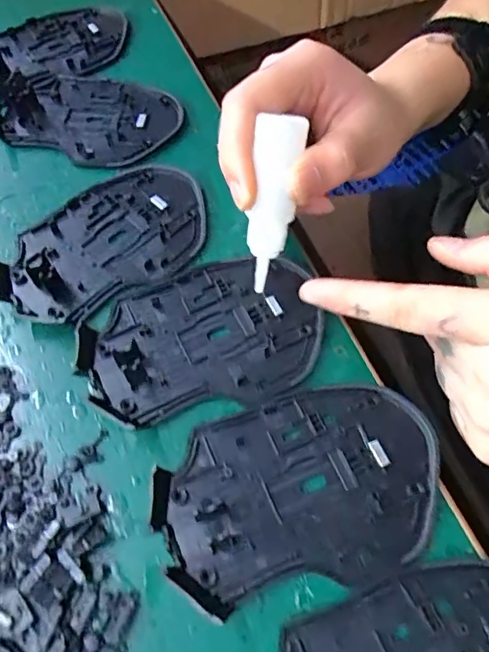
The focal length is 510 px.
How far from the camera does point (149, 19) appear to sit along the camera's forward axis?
14.51 inches

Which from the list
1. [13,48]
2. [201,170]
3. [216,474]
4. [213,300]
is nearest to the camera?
[216,474]

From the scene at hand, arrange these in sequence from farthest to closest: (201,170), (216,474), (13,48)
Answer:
1. (13,48)
2. (201,170)
3. (216,474)

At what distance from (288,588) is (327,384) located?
8.2 cm

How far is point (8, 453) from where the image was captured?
0.703 feet

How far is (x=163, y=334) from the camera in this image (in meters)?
0.242

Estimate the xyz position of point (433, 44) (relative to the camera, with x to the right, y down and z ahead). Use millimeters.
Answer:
(111, -165, 295)

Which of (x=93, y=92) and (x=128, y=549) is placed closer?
(x=128, y=549)

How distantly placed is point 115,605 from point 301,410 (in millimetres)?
103

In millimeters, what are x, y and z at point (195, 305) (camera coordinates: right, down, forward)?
(-24, -10, 249)

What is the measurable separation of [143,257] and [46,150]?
10.4 cm

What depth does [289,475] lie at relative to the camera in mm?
214

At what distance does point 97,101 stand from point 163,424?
0.215m

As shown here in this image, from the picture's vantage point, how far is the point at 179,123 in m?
0.305

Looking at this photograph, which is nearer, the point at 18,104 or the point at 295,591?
the point at 295,591

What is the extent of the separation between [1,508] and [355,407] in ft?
0.491

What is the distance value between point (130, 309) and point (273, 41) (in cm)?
40.3

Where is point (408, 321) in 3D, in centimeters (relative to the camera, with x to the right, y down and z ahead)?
(6.5, -0.2, 20.9)

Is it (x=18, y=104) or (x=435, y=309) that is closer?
(x=435, y=309)

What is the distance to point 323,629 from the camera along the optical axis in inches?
7.46

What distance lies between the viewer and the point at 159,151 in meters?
0.295

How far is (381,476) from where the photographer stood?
213 mm

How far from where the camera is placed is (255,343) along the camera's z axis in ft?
0.785
